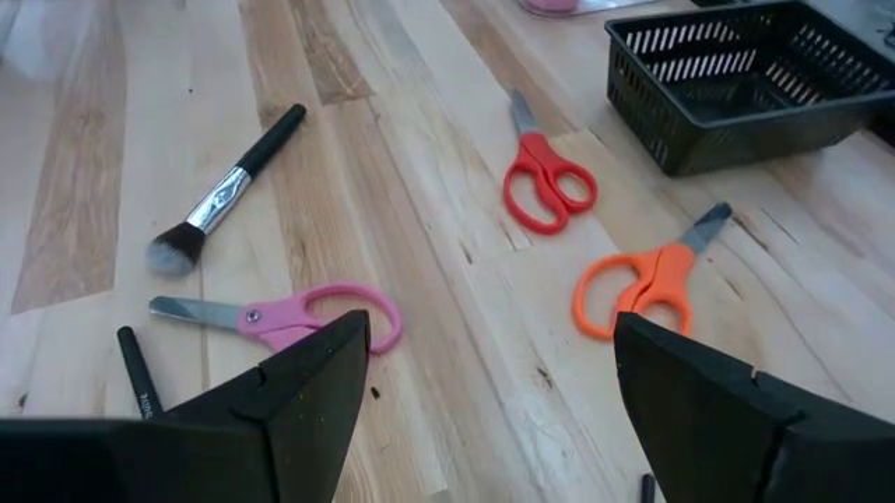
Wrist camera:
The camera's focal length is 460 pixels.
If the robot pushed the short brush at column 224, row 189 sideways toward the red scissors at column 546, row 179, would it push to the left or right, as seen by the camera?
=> right
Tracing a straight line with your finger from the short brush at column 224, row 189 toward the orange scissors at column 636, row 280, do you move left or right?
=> right
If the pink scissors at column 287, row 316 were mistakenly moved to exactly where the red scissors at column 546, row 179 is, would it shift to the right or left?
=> right
